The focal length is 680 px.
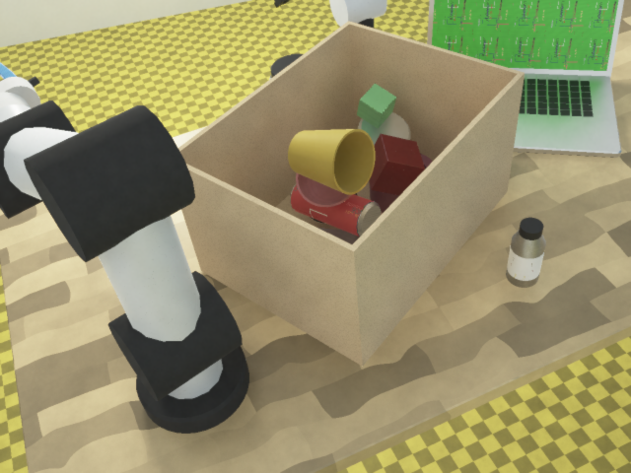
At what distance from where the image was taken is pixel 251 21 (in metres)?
3.27

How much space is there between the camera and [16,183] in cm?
78.0

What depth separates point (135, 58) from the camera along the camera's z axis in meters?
3.13

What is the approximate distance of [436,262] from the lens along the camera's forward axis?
951 millimetres

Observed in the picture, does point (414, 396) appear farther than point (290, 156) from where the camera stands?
No

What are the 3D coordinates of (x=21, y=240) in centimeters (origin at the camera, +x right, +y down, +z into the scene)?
(-48.3, 0.7, 111.3)

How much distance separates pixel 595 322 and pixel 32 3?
3125 millimetres

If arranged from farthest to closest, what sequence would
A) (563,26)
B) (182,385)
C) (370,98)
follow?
(563,26) > (370,98) > (182,385)

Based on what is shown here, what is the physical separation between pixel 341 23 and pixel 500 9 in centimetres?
31.5

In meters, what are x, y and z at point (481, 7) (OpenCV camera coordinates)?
(0.309, -0.426, 1.261)

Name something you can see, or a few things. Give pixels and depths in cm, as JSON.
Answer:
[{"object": "bottle", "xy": [525, 253], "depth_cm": 90.1}, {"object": "cube", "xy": [395, 165], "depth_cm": 97.3}]

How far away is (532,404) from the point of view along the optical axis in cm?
172.7

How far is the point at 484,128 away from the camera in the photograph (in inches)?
35.14

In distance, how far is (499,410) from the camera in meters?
1.72

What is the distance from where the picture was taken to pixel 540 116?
1194mm

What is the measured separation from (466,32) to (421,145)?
30.0 centimetres

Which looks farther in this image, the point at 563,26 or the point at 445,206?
the point at 563,26

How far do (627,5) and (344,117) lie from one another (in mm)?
741
